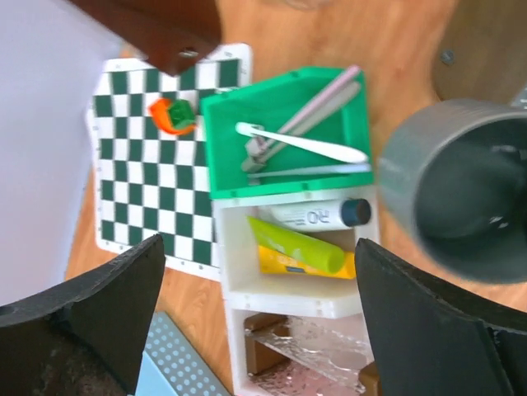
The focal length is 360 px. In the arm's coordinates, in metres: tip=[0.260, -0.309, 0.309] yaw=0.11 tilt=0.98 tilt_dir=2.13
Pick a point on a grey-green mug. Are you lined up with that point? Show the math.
Grey-green mug: pixel (481, 158)
Where the gripper would land if lowered straight down: (399, 208)
Gap right in the picture ≈ 0.077 m
Gap up in the picture ≈ 0.042 m
Picture right, in the arm's axes = (cos(yaw), sin(yaw)) = (cos(0.11), sin(0.11)) = (0.994, 0.110)
Picture up, in the arm's axes = (-sin(yaw), cos(yaw)) = (-0.110, 0.994)
Move = gap right * picture right + gap up * picture up = 0.077 * (0.994, 0.110) + 0.042 * (-0.110, 0.994) = (0.072, 0.050) m
Goal = tip + move = (0.260, -0.309) + (0.072, 0.050) = (0.332, -0.259) m
Length of the move = sqrt(0.072^2 + 0.050^2) = 0.088 m
Lined up (within 0.02 m)? 0.088 >= 0.02, so no
